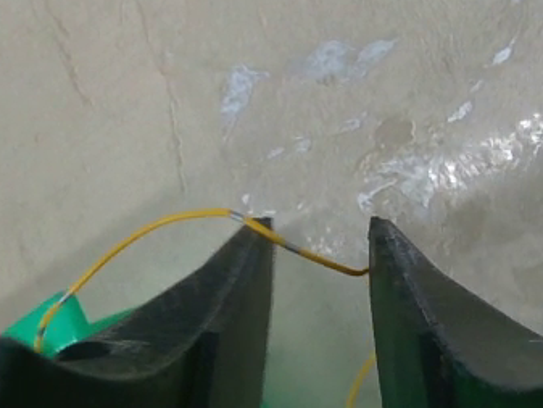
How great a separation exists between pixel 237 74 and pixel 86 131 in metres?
0.074

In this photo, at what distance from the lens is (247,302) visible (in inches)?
3.86

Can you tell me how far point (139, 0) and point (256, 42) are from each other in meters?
0.057

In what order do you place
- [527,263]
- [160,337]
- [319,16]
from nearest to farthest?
[160,337]
[527,263]
[319,16]

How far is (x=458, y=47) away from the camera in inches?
7.95

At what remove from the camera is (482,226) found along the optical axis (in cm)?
20.2

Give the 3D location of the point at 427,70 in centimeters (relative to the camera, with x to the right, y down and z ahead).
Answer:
(5.2, -4.5, 20.7)

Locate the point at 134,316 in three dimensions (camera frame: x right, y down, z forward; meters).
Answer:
(-0.019, 0.015, 0.091)

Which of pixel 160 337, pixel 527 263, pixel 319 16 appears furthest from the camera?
pixel 319 16

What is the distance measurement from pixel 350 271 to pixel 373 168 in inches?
1.46

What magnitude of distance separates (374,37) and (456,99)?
0.118ft

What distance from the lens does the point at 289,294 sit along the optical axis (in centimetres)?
23.4

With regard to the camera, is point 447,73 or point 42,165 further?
point 42,165

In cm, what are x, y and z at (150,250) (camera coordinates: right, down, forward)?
(-4.7, 1.8, 25.8)

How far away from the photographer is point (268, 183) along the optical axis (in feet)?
0.770

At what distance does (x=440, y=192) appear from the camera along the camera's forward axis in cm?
20.7

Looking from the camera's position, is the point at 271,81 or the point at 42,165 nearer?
the point at 271,81

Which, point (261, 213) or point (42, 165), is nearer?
point (261, 213)

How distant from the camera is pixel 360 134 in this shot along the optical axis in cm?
21.8

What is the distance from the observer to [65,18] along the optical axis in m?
0.271

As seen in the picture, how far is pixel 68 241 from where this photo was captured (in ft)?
0.906

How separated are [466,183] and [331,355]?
0.078 metres

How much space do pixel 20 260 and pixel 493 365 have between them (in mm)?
258
